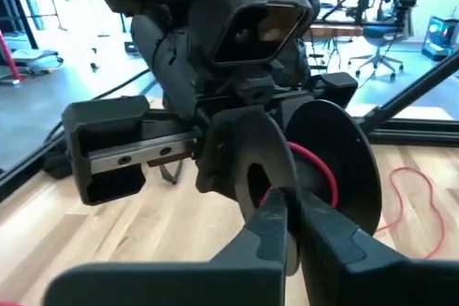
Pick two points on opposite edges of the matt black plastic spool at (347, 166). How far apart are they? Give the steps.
Physical size ≈ 6.3 cm
Edges: (303, 104), (380, 212)
Size in pixels = √((380 - 303)² + (212 - 104)²) = 133 px
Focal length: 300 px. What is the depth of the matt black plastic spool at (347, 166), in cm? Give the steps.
Depth = focal length · physical size / size in pixels = 300 · 6.3 / 133 = 14.2 cm
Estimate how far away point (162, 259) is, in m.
0.324
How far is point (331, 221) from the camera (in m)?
0.079
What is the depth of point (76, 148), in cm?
12.4
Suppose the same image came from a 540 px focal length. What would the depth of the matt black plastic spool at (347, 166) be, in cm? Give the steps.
Depth = focal length · physical size / size in pixels = 540 · 6.3 / 133 = 25.6 cm
